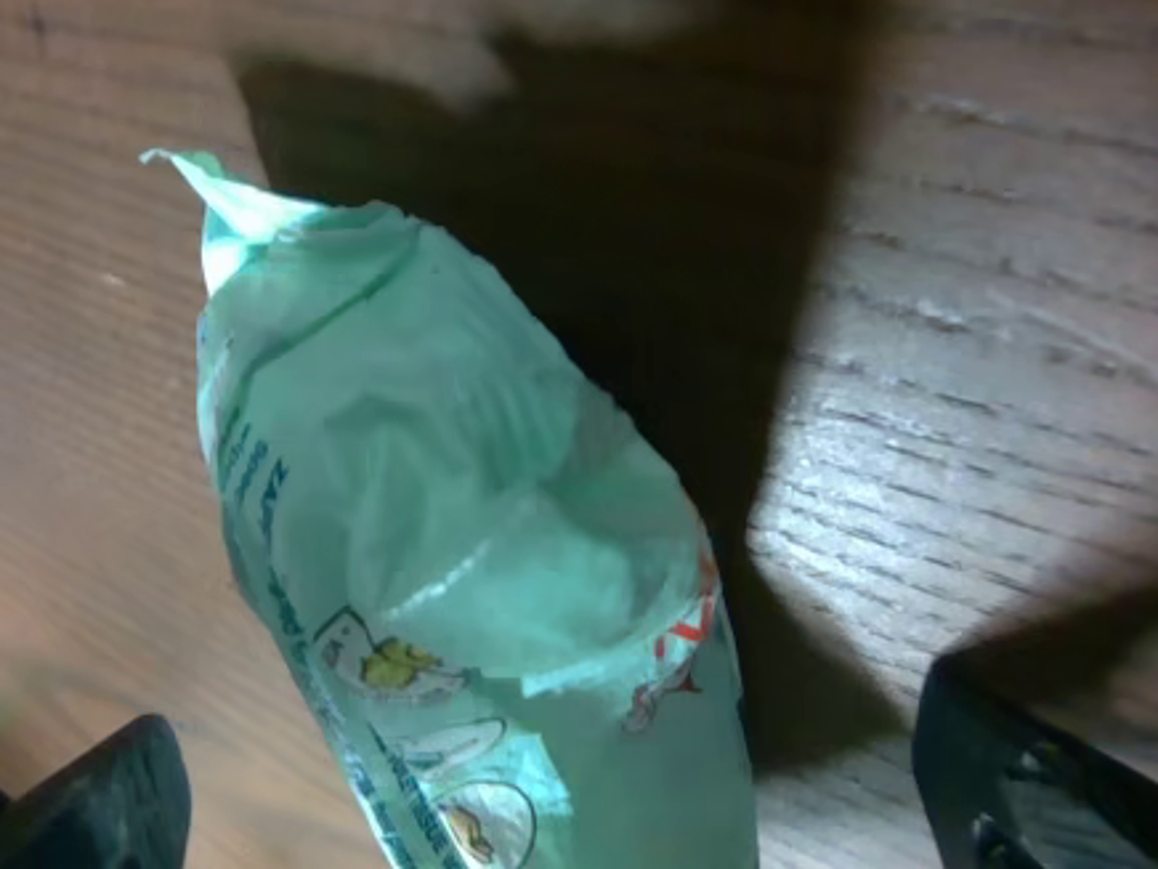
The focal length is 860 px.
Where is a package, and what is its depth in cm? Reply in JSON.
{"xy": [468, 538], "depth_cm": 7.3}
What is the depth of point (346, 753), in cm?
8.4
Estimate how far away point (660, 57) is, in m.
0.073
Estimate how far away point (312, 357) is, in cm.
7.3
